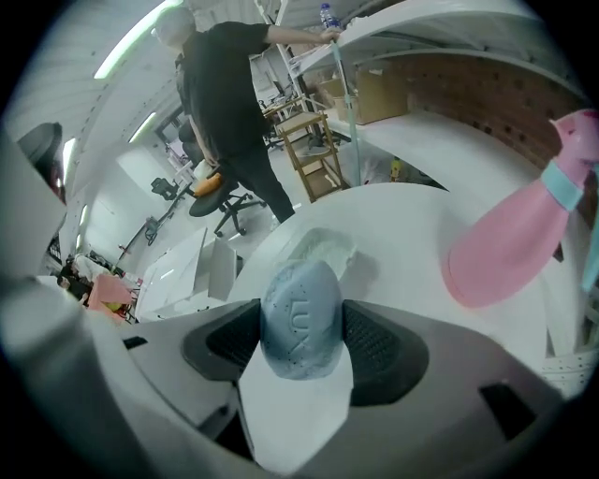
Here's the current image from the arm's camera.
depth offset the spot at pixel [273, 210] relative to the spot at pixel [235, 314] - 0.848 m
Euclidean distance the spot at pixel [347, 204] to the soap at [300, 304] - 0.203 m
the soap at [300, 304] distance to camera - 0.078 m
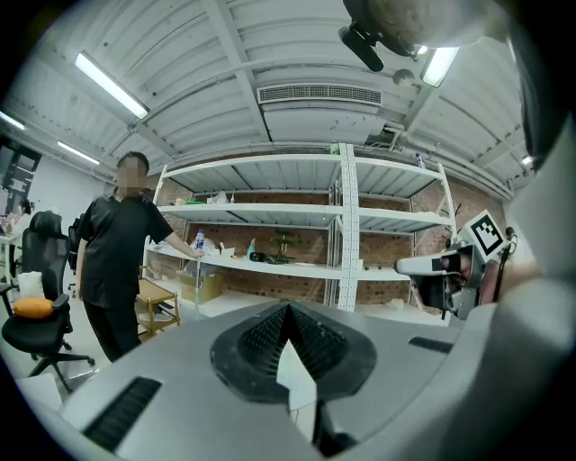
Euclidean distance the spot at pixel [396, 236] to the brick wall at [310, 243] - 1.050 m
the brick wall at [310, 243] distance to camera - 1.497 m
